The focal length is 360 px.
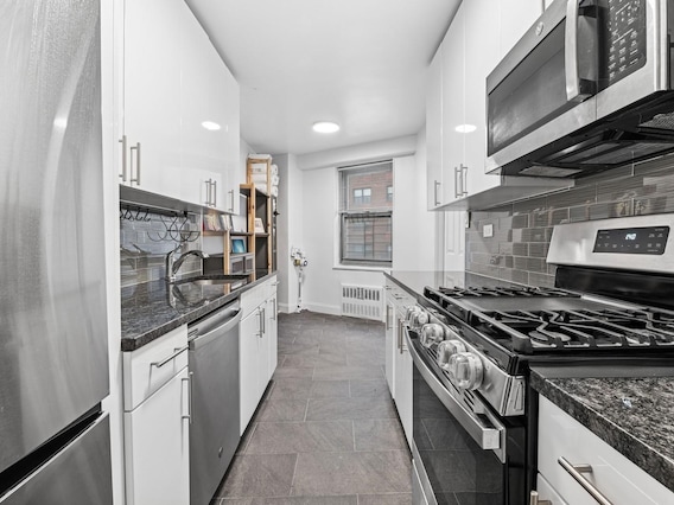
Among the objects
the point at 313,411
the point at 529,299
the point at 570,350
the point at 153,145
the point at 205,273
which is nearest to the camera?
the point at 570,350

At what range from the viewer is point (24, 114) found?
632mm

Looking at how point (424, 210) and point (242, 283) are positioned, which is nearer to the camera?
point (242, 283)

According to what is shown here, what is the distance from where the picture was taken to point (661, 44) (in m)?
0.68

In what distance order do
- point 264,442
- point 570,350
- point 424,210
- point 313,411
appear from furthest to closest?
point 424,210 > point 313,411 > point 264,442 > point 570,350

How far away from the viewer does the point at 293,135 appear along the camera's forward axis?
4.63m

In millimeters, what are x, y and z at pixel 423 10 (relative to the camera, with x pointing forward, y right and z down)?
(2112, 506, -1424)

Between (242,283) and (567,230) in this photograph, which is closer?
(567,230)

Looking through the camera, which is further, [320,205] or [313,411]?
[320,205]

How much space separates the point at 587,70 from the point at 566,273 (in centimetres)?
84

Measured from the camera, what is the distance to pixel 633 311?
1.01 metres

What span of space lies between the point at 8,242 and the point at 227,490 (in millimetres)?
1550

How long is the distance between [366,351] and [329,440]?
166cm

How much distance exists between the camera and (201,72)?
209 cm

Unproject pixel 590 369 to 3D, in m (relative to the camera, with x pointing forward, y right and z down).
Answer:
(0.62, 0.44, 0.20)

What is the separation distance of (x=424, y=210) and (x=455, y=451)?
3.84m

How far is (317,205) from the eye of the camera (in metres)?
5.61

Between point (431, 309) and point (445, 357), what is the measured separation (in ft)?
1.19

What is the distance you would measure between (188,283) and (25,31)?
1857mm

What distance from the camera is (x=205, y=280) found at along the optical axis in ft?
8.52

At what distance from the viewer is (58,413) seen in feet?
2.32

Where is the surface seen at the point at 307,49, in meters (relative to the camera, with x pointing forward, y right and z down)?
(2.54, -0.20, -1.43)

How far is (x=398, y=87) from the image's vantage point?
3.18 metres
